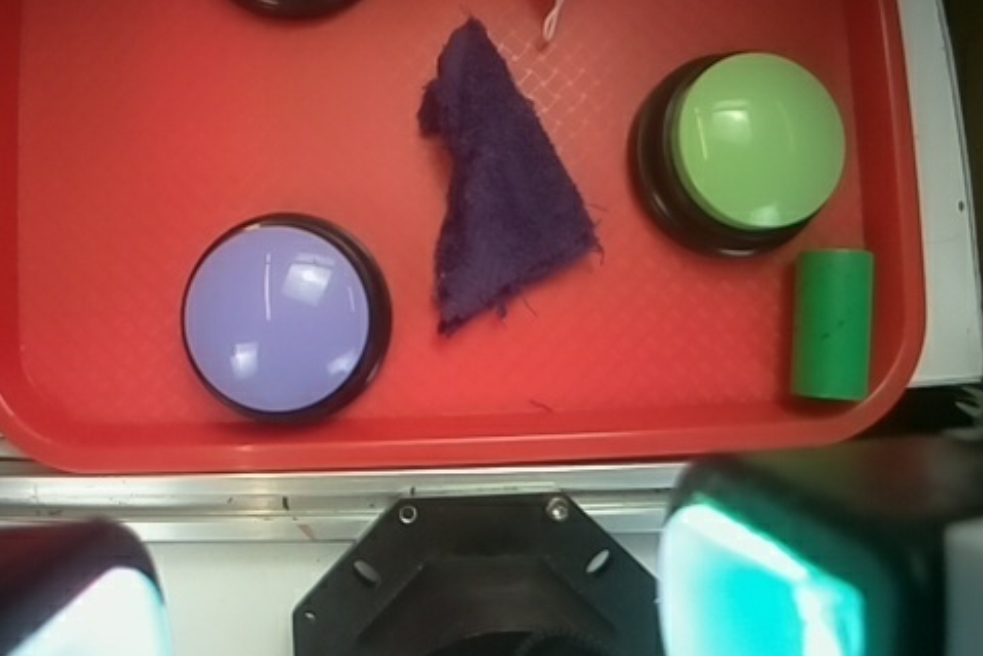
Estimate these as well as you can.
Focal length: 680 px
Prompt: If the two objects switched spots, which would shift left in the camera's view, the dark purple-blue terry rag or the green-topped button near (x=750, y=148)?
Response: The green-topped button

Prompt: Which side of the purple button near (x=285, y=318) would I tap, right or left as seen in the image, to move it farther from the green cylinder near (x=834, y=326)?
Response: Right

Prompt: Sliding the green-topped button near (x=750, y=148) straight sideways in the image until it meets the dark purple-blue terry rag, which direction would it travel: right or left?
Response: Left

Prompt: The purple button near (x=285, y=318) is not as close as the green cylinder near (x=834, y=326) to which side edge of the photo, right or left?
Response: Right

